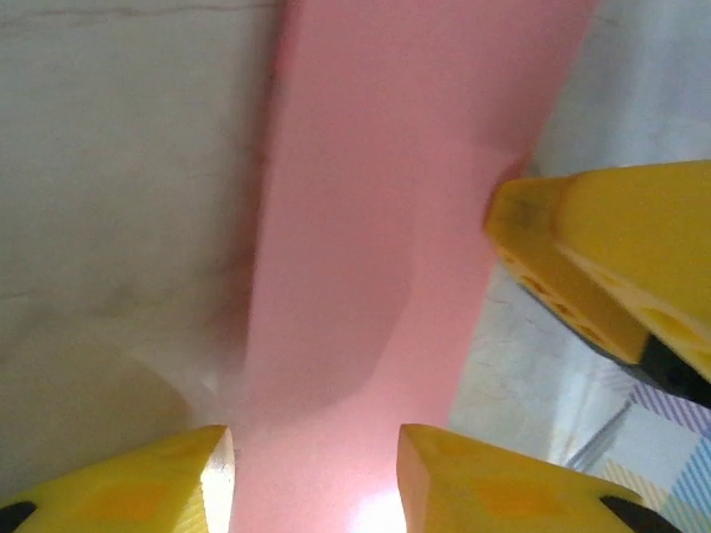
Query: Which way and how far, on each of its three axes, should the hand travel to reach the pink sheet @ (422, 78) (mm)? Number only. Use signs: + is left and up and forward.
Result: [-21, 64, 32]
